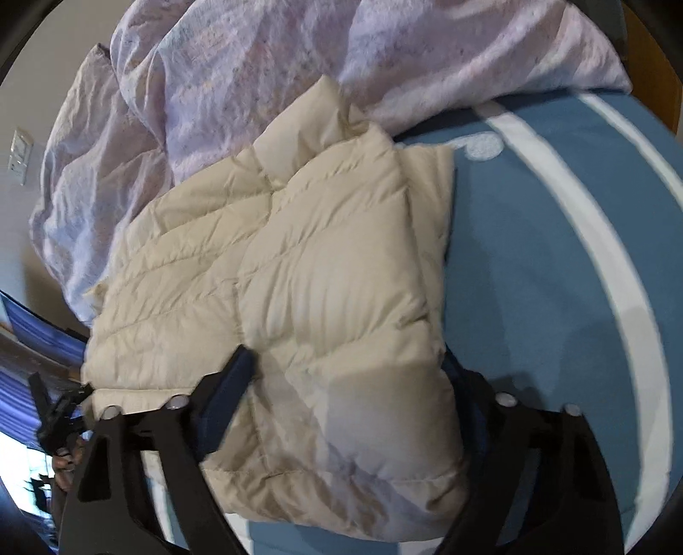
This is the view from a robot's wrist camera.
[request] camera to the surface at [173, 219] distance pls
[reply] I'd say 18.7 centimetres.
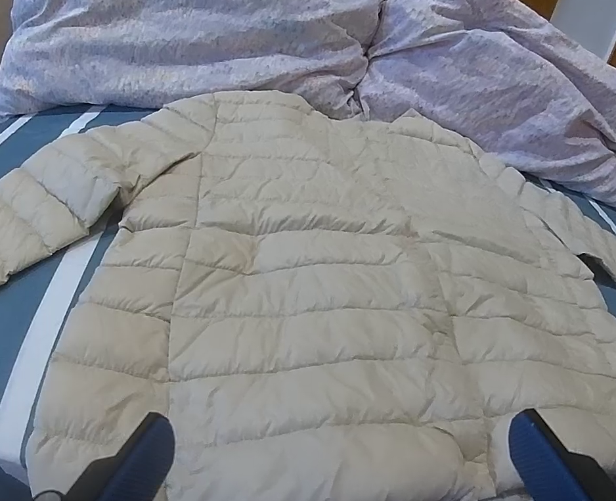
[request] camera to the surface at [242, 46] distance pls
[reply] I'd say 55.4 centimetres.
